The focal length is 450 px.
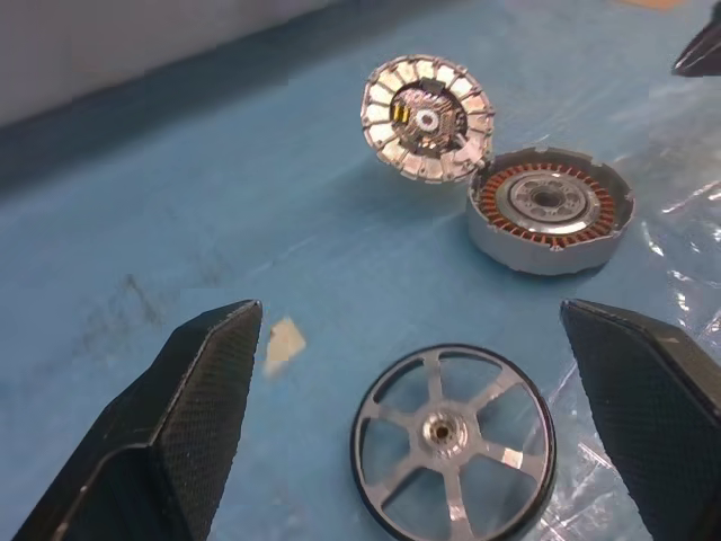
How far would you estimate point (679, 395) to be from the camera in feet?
0.21

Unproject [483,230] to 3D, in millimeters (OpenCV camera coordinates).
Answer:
(74, -25, 271)

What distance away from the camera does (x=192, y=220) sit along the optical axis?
0.35 metres

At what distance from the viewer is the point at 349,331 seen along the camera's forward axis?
0.886ft

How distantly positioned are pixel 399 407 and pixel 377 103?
0.619ft

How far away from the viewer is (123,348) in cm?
27.9

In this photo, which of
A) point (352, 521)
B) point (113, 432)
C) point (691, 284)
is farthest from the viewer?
point (691, 284)

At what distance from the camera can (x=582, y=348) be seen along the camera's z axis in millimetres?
96

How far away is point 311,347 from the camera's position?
266 millimetres

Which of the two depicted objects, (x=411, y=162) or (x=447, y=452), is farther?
(x=411, y=162)

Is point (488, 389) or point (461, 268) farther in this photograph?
point (461, 268)

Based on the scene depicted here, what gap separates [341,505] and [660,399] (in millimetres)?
171

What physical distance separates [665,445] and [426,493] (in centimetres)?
15.2

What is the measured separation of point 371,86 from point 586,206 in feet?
0.50

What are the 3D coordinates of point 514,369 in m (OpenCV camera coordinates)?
(0.073, 0.047, 0.214)

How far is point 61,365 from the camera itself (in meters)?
0.28

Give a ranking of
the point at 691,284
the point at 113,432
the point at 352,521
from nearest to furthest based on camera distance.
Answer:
the point at 113,432 → the point at 352,521 → the point at 691,284

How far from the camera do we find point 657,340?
0.07 meters

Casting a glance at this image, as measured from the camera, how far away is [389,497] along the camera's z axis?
7.86 inches

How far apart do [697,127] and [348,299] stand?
316 millimetres

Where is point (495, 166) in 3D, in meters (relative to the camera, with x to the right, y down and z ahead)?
(0.087, -0.069, 0.292)

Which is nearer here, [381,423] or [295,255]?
[381,423]

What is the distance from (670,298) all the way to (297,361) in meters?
0.22
